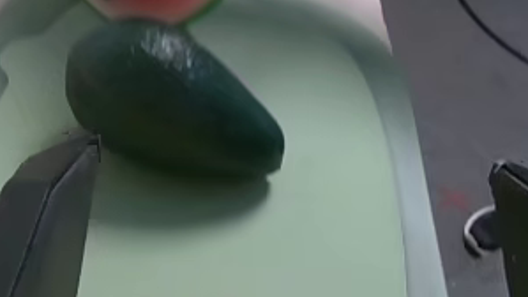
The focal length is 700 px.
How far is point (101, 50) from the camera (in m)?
0.26
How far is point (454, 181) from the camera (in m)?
1.38
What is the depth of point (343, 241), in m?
0.28
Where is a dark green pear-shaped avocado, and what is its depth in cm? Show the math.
Position in the image: (161, 99)
Edges: (89, 36), (242, 177)
Apparent span = √((242 - 89)² + (177 - 36)²) = 208 px
True span ≈ 8.1 cm
Distance from the camera = focal length × true span / apparent span = 700 × 8.1 / 208 = 27.3 cm
